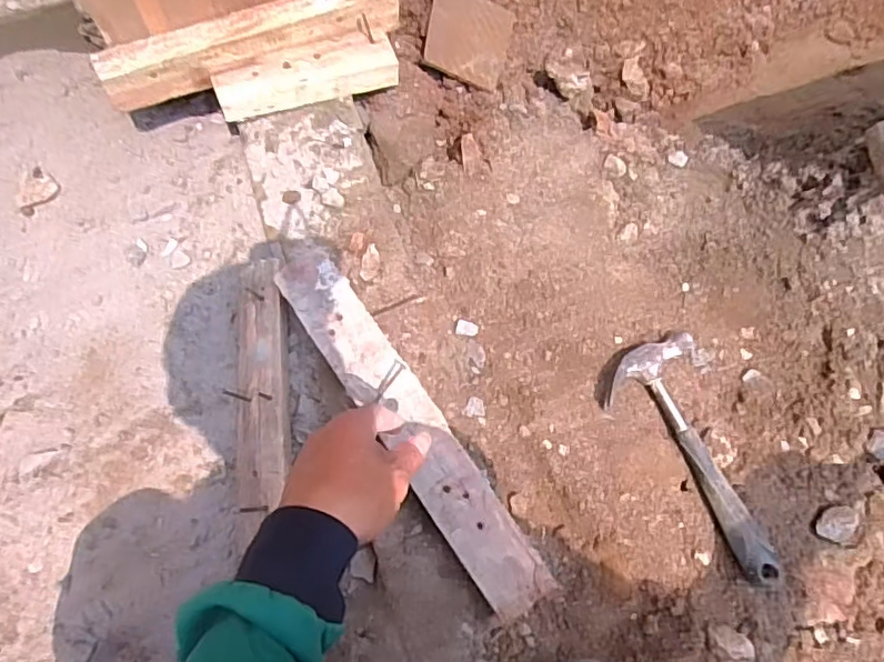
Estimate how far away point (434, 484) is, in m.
0.568
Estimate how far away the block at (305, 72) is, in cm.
72.9
